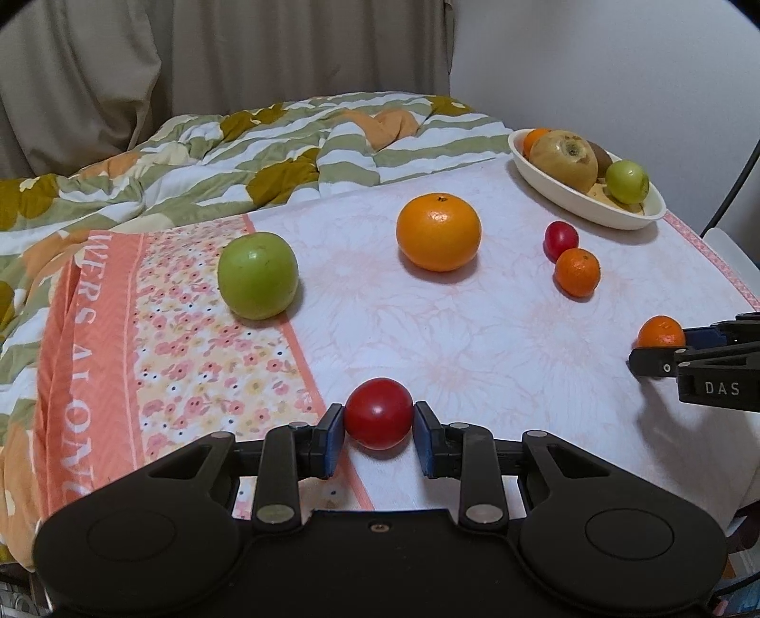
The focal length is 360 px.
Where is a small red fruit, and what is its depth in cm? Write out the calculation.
Location: (378, 404)
Endpoints: (378, 378), (378, 450)
Span in the image = 450 − 378 = 72 px
Actual span ≈ 3.1 cm
Distance = focal length × actual span / span in the image = 360 × 3.1 / 72 = 15.5 cm
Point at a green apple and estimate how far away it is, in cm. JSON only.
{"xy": [257, 276], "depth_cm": 18.9}
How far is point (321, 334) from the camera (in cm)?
20.7
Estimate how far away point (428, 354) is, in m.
0.200
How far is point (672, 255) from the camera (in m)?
0.278
